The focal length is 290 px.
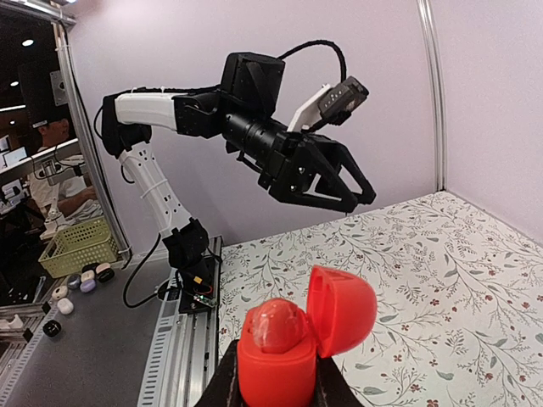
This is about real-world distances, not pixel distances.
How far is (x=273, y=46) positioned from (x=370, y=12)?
30.1cm

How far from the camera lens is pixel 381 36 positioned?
2.249 ft

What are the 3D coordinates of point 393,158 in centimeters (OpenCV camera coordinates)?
(36.6, -13.0, 82.1)

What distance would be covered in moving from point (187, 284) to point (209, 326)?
0.121m

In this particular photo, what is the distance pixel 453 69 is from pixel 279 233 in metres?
0.712

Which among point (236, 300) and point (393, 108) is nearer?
point (236, 300)

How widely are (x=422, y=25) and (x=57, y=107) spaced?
115.5 centimetres

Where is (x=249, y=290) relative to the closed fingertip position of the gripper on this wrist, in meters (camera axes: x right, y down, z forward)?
(-0.050, 0.131, 0.486)

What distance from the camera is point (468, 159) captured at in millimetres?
701

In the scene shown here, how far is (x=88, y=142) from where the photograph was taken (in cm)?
65.9

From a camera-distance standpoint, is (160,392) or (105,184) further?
(105,184)

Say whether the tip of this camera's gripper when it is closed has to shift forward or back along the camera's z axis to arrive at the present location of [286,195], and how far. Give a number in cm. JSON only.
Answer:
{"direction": "forward", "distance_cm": 19.6}

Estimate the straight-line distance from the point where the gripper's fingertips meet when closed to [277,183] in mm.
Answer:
210

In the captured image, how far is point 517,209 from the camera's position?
53.8cm

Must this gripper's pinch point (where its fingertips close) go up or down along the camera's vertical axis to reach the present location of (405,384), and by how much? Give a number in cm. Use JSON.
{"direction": "down", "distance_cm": 19.4}

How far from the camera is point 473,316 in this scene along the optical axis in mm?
369

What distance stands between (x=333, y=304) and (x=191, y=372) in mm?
432

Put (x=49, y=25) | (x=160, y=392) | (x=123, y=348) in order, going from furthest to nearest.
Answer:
(x=49, y=25), (x=123, y=348), (x=160, y=392)

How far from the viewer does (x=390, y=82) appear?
737 millimetres

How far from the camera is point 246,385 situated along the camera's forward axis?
0.061 m

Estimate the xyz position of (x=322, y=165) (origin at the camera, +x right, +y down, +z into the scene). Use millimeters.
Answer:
(48, -35, 275)

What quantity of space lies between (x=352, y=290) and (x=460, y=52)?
0.837 m

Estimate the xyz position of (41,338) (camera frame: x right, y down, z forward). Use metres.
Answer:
(-0.554, 0.329, 0.486)

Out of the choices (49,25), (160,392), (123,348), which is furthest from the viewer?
(49,25)

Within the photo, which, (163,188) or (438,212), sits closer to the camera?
(163,188)

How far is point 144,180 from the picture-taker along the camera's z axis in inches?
20.64

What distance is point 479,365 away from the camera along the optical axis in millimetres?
287
